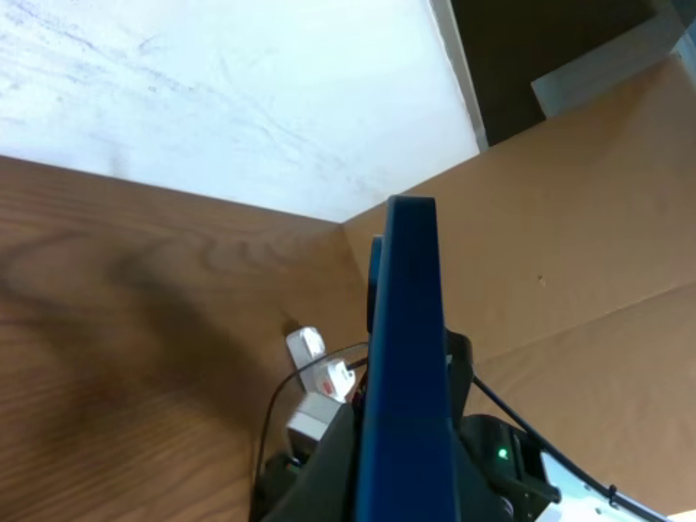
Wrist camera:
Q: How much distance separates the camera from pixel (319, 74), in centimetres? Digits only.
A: 46.7
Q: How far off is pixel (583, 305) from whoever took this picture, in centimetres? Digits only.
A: 89.5
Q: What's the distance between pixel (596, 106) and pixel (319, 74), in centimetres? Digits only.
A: 66.8
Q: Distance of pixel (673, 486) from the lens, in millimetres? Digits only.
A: 826
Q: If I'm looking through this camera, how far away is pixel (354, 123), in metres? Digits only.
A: 0.612
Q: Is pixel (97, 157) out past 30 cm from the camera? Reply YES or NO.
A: YES
